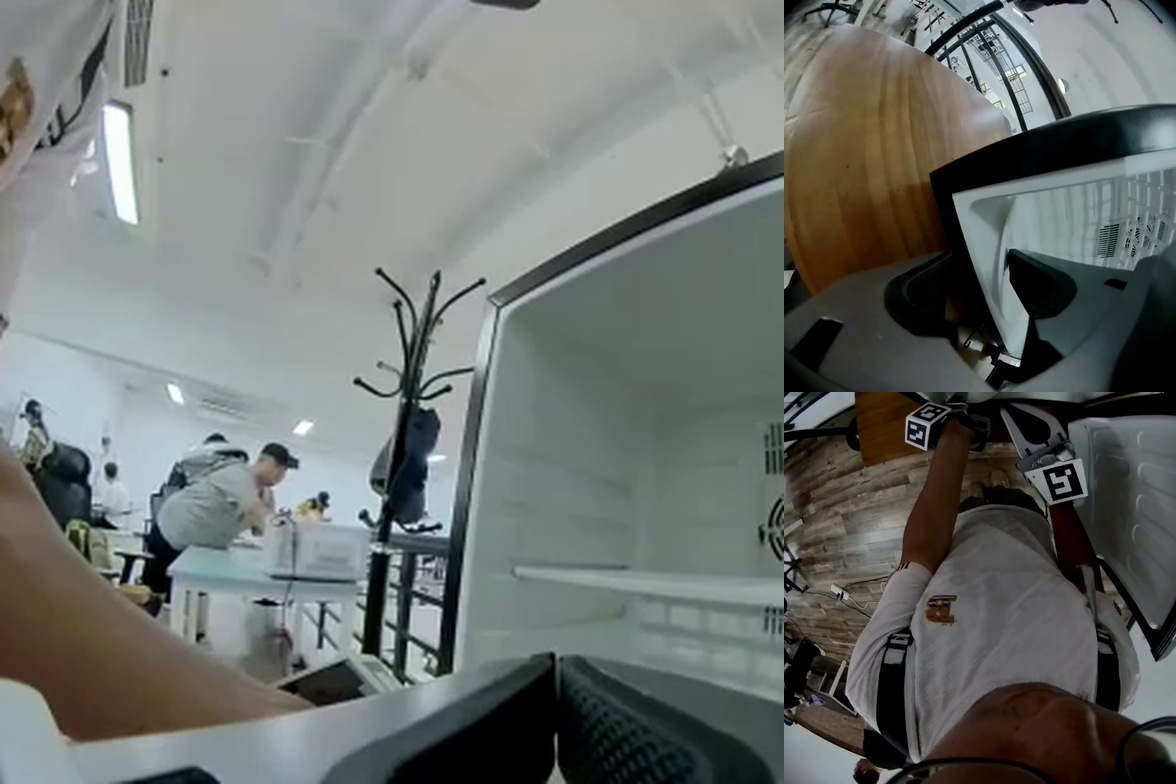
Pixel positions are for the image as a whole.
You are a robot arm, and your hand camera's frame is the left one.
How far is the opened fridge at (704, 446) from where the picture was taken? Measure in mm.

283 millimeters

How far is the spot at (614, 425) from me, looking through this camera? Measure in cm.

32.9 centimeters

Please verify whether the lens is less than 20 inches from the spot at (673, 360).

Yes

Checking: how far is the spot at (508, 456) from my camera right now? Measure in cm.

27.9 centimeters

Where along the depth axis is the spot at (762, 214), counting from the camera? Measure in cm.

13.9 centimeters

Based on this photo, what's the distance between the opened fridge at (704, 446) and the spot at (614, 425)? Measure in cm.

9.4 centimeters

